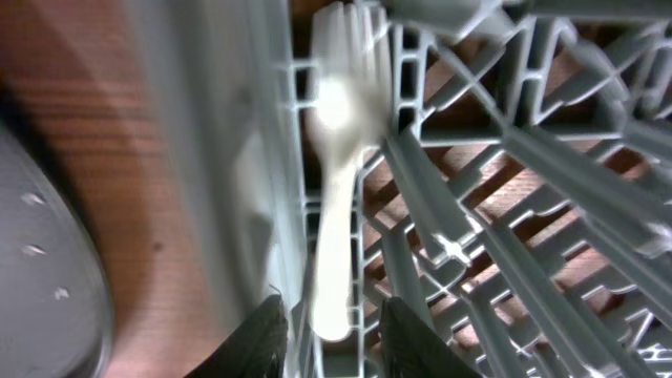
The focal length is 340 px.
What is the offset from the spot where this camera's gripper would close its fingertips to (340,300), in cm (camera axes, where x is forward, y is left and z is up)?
(6.9, -0.4, -1.9)

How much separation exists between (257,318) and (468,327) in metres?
0.200

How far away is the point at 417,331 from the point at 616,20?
145 millimetres

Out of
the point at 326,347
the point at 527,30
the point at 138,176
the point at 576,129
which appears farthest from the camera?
the point at 326,347

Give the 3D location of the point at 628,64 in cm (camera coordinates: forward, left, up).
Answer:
(13.2, -11.5, 4.8)

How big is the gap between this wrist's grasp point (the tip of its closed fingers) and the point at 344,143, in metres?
0.072

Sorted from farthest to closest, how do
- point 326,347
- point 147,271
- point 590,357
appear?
point 326,347 → point 147,271 → point 590,357

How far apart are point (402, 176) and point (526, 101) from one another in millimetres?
71

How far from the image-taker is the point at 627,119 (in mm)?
145

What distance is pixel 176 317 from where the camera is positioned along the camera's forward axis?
8.92 inches

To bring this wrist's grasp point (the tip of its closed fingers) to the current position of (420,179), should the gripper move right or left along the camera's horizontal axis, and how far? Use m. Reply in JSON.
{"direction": "right", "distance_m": 0.028}

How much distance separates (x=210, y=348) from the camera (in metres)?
0.241

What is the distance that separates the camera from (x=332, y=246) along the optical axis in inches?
6.24

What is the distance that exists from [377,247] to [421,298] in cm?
4.8

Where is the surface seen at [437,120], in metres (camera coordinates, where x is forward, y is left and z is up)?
(0.153, -0.047, 0.031)

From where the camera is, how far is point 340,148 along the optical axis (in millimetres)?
144

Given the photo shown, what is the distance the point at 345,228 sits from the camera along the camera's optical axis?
6.22 inches

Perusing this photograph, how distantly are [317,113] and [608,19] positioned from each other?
11.7 centimetres

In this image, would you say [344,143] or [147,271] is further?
[147,271]

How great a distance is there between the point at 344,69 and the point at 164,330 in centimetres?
21.3

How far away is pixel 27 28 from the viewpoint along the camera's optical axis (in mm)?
146

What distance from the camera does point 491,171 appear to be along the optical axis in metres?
0.174

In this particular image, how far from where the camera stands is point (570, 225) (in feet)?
0.606

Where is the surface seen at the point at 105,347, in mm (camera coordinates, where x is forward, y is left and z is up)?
(233, 157, -110)

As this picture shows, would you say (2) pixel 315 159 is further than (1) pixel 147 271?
No

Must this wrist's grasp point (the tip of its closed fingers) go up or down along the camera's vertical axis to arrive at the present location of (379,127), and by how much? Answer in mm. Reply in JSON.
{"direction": "up", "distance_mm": 60}

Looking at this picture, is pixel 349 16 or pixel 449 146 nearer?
pixel 349 16
